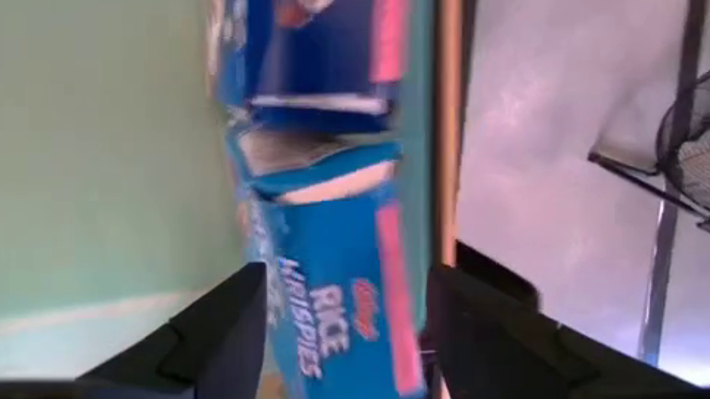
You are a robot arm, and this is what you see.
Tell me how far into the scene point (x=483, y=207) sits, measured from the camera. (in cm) Around 132.4cm.
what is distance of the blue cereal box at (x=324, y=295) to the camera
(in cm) Around 12.3cm.
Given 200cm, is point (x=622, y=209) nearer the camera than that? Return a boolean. True
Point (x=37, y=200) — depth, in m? Around 0.200m.
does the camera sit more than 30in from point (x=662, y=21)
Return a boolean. True
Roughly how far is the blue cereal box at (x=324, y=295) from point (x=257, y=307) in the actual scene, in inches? Around 1.5in.
